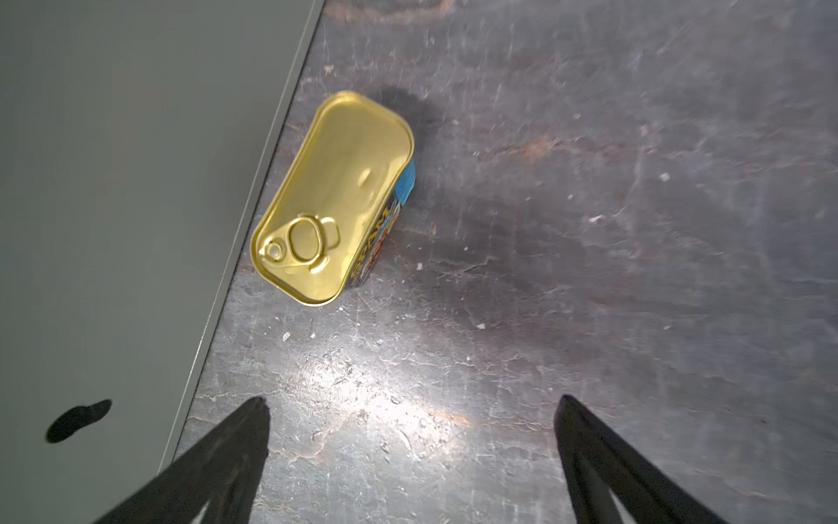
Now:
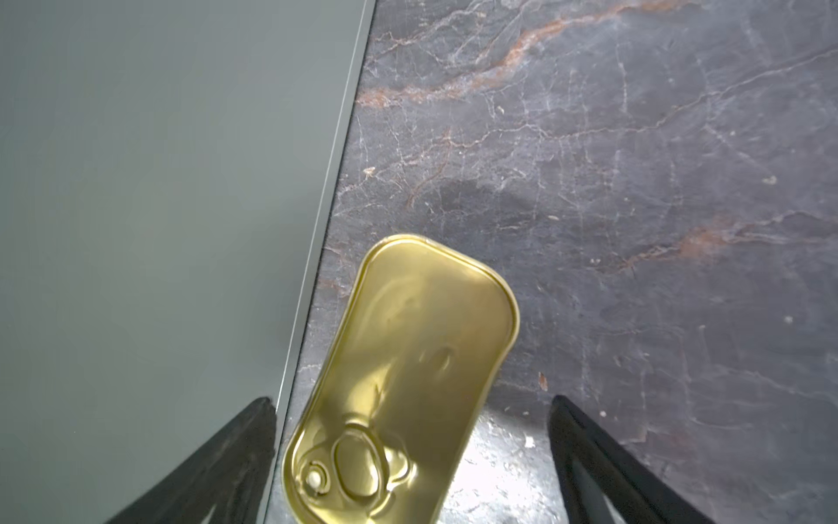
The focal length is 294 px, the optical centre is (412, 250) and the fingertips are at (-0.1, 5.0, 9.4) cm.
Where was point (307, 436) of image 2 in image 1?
[269, 224]
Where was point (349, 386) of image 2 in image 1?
[303, 191]
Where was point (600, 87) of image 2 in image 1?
[497, 39]
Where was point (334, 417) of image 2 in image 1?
[291, 212]
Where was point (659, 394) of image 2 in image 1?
[498, 237]
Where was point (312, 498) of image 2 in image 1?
[271, 263]
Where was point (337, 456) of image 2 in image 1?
[290, 236]
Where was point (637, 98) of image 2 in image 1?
[517, 51]
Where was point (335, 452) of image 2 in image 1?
[290, 233]
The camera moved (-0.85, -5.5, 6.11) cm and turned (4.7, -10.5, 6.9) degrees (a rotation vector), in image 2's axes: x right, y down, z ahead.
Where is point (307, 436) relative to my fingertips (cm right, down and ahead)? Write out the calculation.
Same point in image 1: (269, 224)
Lens distortion: small, but non-square pixels can throw off triangulation
Depth by eye ~ 10.5 cm
Right of the camera ~ -3.8 cm
Down from the camera ~ 6.2 cm
From the fingertips = (right, down, depth) - fingertips = (-3.8, 6.2, 10.5) - (-0.1, 5.0, 9.4) = (-3.7, 1.2, 1.1) cm
Between the fingers? maybe
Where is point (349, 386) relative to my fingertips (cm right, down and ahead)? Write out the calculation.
Same point in image 1: (303, 191)
Lens distortion: small, but non-square pixels can throw off triangulation
Depth by eye ~ 10.2 cm
Right of the camera ~ -2.2 cm
Down from the camera ~ 4.4 cm
From the fingertips = (right, down, depth) - fingertips = (-2.2, 4.4, 10.2) - (-0.1, 5.0, 9.4) = (-2.1, -0.6, 0.8) cm
Between the fingers? maybe
